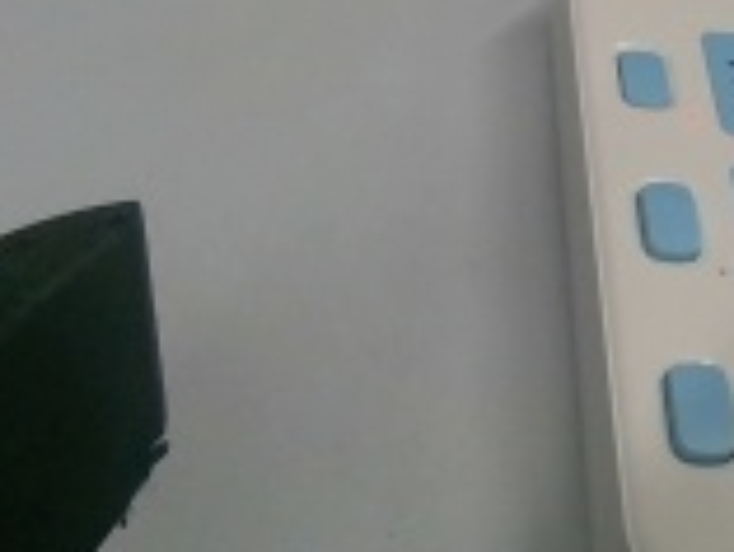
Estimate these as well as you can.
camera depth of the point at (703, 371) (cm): 17.6
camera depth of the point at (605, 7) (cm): 23.4
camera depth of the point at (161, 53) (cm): 26.4
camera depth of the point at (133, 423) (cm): 8.7
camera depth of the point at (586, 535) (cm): 19.2
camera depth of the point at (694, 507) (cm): 16.3
